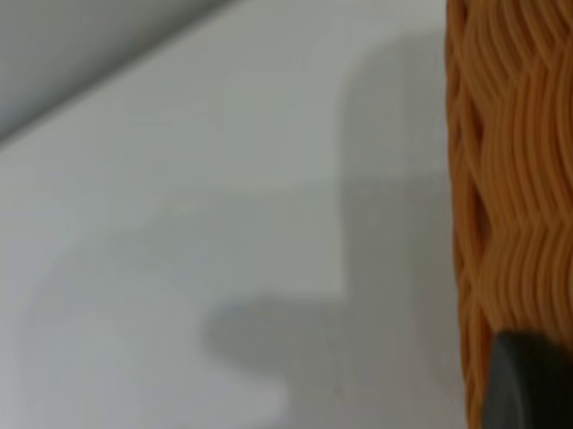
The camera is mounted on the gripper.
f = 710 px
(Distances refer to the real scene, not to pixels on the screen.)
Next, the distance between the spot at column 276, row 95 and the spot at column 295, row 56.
0.9 in
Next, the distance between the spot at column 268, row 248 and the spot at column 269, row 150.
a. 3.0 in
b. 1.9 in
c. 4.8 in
b. 1.9 in
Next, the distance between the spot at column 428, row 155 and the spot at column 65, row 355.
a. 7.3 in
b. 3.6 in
a. 7.3 in
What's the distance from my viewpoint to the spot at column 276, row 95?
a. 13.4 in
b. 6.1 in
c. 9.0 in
a. 13.4 in
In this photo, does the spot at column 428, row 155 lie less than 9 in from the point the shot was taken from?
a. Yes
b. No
b. No
